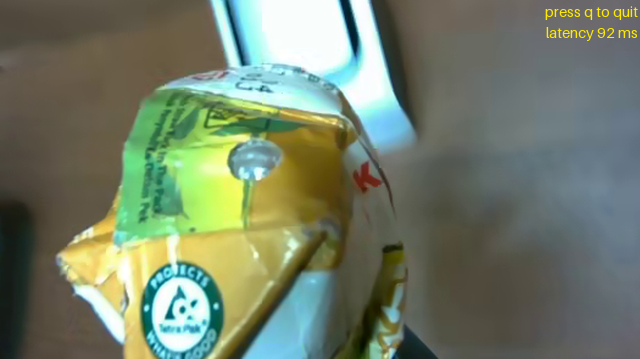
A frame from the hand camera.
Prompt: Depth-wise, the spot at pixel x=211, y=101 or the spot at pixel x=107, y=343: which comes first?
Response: The spot at pixel x=211, y=101.

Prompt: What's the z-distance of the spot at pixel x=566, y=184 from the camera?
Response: 21.0 centimetres.

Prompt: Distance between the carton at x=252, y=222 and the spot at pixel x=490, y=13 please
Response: 23.8 centimetres.

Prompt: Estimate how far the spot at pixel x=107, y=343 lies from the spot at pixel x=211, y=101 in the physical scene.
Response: 38.3 centimetres.

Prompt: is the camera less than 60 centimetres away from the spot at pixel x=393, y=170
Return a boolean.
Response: True

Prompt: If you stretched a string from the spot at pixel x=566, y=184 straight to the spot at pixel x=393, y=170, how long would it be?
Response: 9.2 centimetres.

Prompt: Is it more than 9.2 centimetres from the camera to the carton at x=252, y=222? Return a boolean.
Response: False

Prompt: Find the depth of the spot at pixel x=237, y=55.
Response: 23.3 centimetres.

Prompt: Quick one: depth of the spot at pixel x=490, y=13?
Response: 23.9 centimetres.

